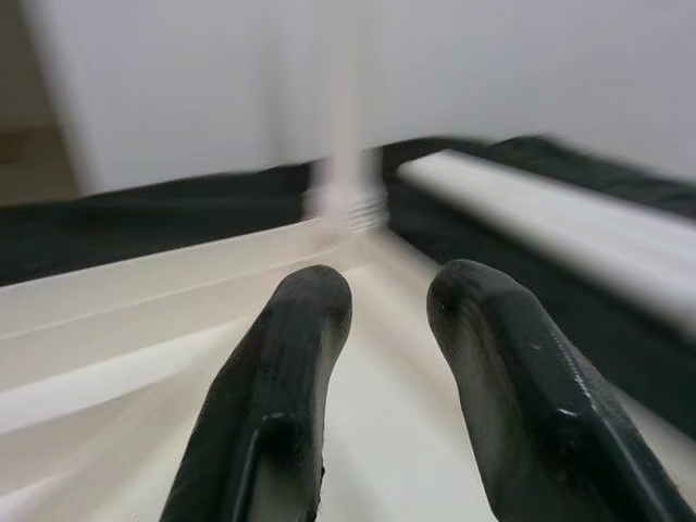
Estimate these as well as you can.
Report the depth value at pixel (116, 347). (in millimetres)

251 mm

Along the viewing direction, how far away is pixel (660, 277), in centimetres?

30.4 cm

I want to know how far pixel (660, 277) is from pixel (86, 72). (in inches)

20.3 in

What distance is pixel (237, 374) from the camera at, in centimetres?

6.4 cm

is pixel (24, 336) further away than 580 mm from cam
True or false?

false

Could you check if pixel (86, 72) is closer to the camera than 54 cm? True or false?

true

